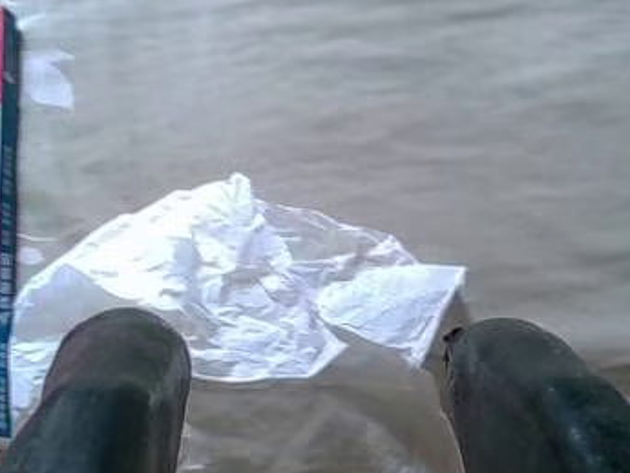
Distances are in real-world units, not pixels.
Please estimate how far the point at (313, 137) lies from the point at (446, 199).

2.5 in

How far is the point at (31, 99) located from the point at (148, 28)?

2.5 in

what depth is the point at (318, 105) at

13.0 in

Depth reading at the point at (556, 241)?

12.0 in

